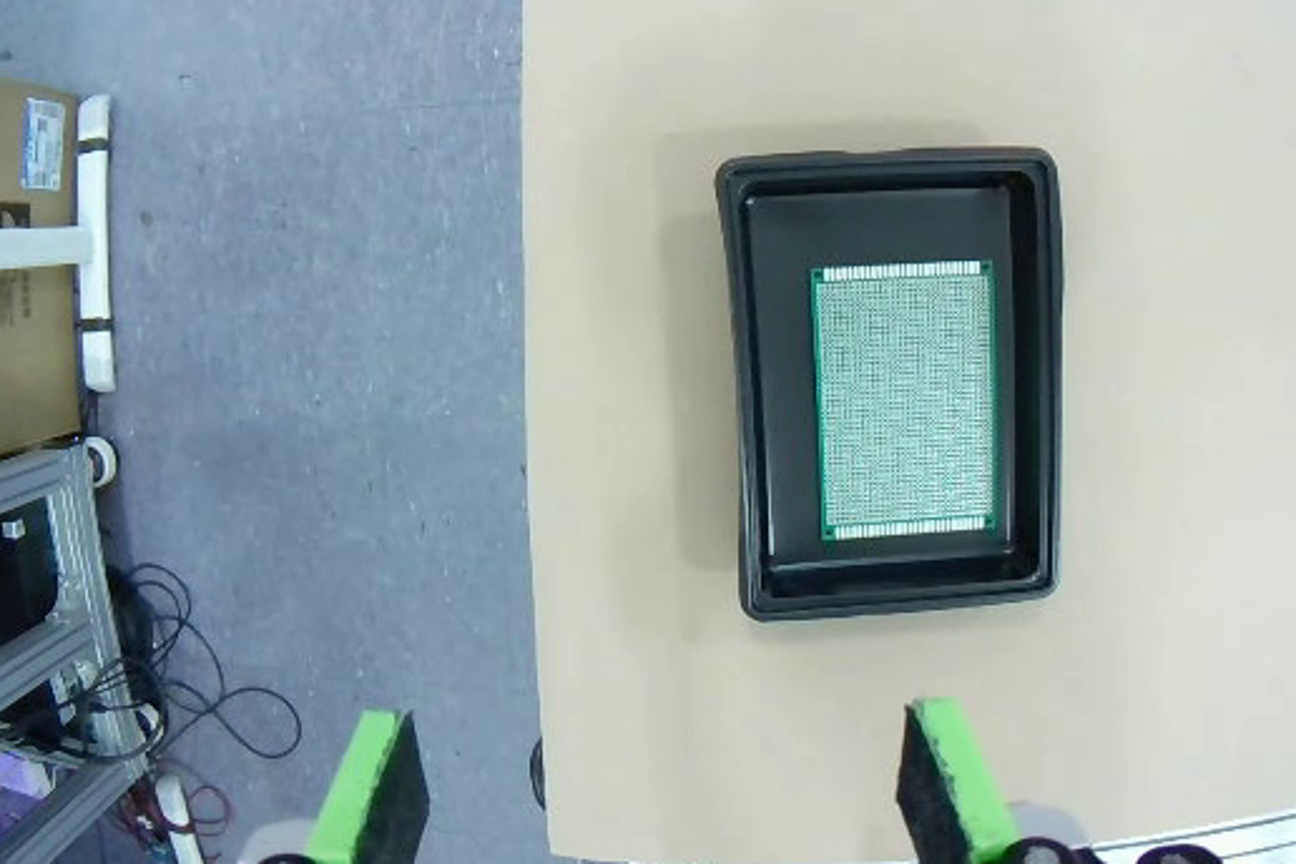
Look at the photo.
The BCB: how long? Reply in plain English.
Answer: Taking its longest dimension, the BCB measures about 11.9 centimeters.
